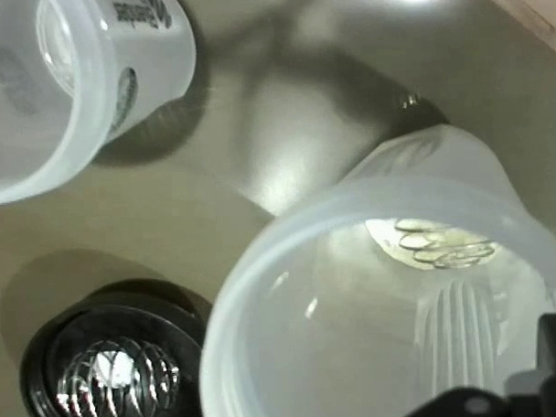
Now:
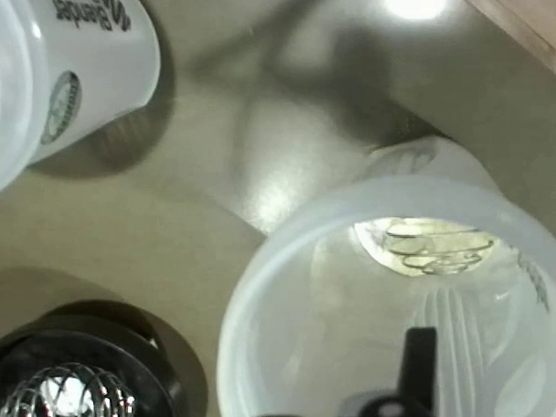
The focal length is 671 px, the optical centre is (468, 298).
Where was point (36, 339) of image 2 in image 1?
[87, 316]
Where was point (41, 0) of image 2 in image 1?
[105, 3]
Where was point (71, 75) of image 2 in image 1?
[130, 71]
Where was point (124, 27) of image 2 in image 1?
[167, 25]
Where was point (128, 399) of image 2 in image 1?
[172, 369]
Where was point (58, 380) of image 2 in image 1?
[108, 354]
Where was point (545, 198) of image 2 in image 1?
[554, 174]
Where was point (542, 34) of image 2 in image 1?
[543, 13]
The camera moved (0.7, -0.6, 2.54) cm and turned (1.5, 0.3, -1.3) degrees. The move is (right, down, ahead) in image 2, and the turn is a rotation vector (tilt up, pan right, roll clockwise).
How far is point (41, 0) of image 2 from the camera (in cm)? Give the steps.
In image 1: (105, 3)
Lens distortion: small
Corrected for the turn = (105, 3) rotated by (-1.5, -0.3, 1.3) degrees = (111, 15)
Parallax in x = 111 - 41 = 70 px
Pixels from centre = 111 - 468 = -357 px
Depth = (focal length * move right - pixels from centre * move ahead) / parallax = (671 * 0.7 - (-357) * 2.54) / 70 = (469.7 - (-906.78)) / 70 = 1376.48 / 70 = 19.7 cm
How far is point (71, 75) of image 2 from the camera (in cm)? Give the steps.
In image 1: (130, 71)
Lens distortion: small
Corrected for the turn = (130, 71) rotated by (-1.5, -0.3, 1.3) degrees = (134, 82)
Parallax in x = 134 - 71 = 63 px
Pixels from centre = 134 - 468 = -334 px
Depth = (focal length * move right - pixels from centre * move ahead) / parallax = (671 * 0.7 - (-334) * 2.54) / 63 = (469.7 - (-848.36)) / 63 = 1318.06 / 63 = 20.9 cm
